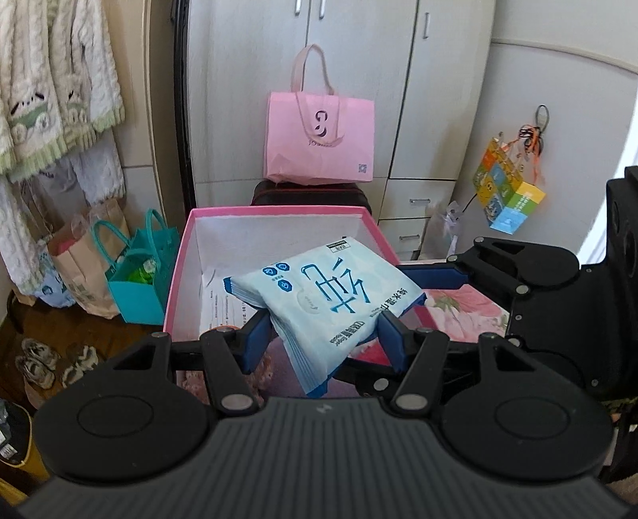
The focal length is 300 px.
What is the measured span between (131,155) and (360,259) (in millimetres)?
1064

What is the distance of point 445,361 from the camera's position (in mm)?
82

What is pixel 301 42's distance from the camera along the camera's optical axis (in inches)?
28.75

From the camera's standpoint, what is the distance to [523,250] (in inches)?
6.28

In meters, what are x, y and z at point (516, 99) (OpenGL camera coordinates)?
(0.690, 0.523, -0.795)

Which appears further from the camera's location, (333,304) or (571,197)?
(571,197)

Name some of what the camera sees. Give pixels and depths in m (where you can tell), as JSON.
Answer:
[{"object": "printed paper sheet", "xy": [223, 299]}, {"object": "pink box", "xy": [182, 256], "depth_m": 0.256}, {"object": "dark hard case", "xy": [311, 195], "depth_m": 0.871}, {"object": "limp pink tote bag", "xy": [319, 139], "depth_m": 0.820}, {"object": "teal bag", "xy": [139, 279]}]

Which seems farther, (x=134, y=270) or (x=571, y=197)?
(x=134, y=270)

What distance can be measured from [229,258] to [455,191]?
3.764 feet

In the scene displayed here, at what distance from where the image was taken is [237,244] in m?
0.347

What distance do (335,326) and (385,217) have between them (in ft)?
3.650

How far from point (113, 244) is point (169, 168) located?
392 mm

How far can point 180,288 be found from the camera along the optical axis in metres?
0.241

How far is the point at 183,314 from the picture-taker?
0.787ft

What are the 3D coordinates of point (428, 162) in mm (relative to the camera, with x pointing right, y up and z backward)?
(419, 332, -1097)

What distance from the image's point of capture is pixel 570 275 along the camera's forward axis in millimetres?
123

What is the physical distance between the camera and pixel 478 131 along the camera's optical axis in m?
1.025

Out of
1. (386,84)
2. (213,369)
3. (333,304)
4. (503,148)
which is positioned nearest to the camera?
(213,369)
